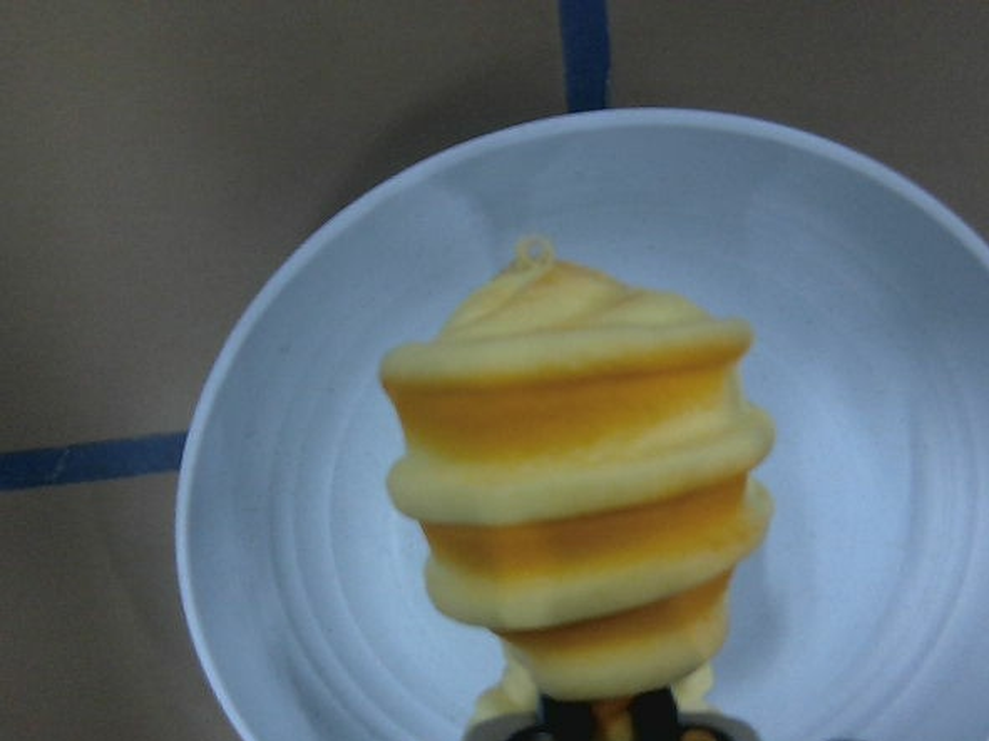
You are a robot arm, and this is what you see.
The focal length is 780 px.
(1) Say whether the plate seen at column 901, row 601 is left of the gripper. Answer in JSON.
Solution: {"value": false}
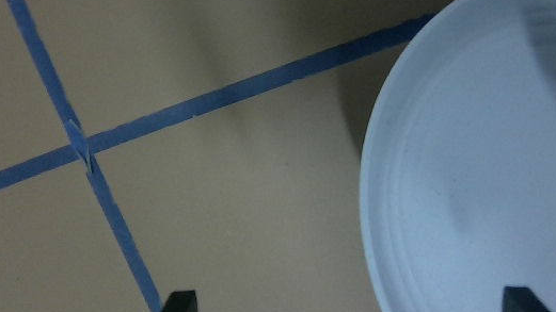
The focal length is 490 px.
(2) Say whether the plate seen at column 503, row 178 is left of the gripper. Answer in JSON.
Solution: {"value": false}
